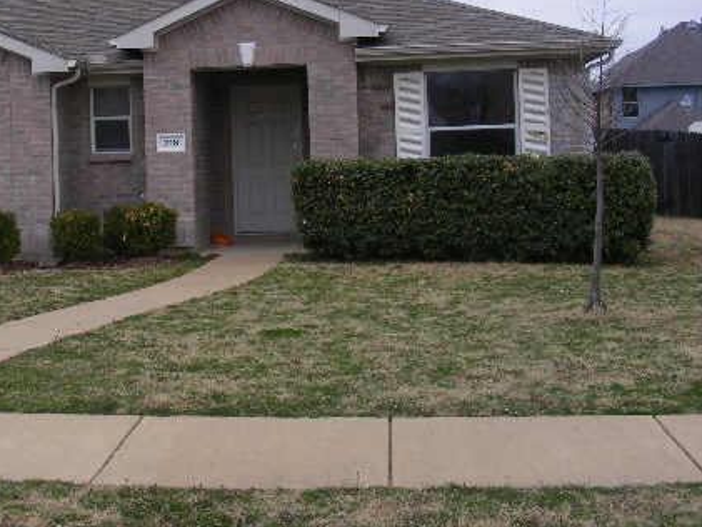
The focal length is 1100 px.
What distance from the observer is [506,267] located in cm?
1378

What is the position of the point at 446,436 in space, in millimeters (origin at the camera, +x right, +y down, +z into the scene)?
(486, 901, 6151)

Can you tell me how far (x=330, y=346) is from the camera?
8.64 metres

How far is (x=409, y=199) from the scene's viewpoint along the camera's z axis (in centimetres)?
1431

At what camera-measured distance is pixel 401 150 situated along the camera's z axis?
15609 millimetres

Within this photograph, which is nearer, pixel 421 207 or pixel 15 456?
pixel 15 456

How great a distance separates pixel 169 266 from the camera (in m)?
14.0

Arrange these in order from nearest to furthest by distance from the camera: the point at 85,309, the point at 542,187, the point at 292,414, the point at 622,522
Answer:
the point at 622,522
the point at 292,414
the point at 85,309
the point at 542,187

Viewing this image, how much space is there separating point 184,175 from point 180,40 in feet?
6.31

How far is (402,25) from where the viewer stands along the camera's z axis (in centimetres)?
1618

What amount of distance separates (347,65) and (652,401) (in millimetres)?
9145

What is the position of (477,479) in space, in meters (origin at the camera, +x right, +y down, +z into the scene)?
(0.57, 1.00, 5.48)

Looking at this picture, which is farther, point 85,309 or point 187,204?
point 187,204

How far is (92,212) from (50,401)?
29.0ft

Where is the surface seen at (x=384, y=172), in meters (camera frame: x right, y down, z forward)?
(0.43, -1.16, 14.32)

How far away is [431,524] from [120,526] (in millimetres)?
1317

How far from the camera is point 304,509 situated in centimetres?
506

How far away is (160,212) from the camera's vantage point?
14874 millimetres

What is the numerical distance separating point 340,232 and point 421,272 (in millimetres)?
1501

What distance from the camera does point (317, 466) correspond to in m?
5.64

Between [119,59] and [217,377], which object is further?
[119,59]

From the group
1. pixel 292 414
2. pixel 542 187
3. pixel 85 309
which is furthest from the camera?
pixel 542 187

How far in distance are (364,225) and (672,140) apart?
1195 centimetres
